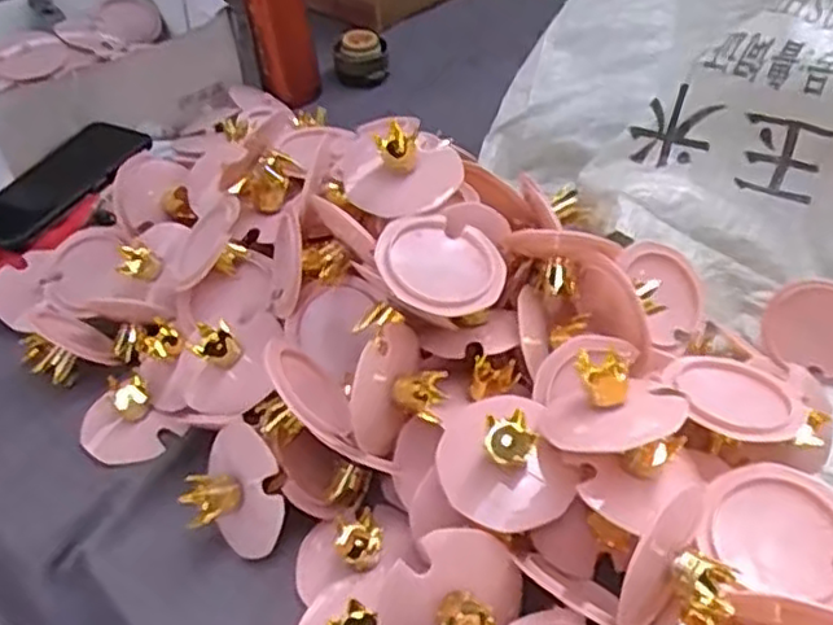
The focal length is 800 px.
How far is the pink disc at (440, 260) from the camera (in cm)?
47.3
